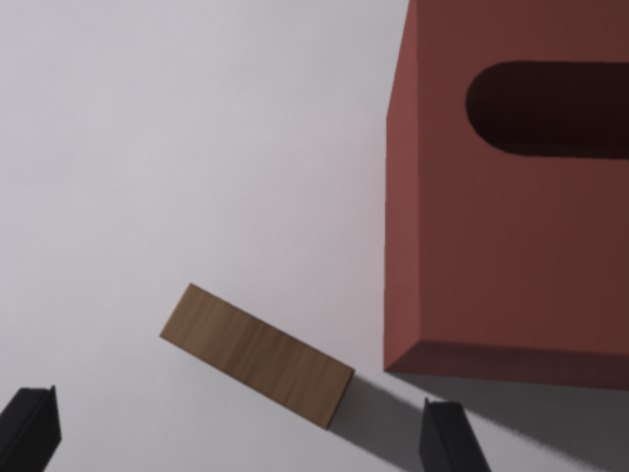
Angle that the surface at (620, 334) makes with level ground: 0 degrees
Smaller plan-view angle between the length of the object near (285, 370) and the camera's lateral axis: 27 degrees
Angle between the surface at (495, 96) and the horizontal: 90 degrees
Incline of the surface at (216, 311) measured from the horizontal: 0 degrees
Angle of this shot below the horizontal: 72 degrees
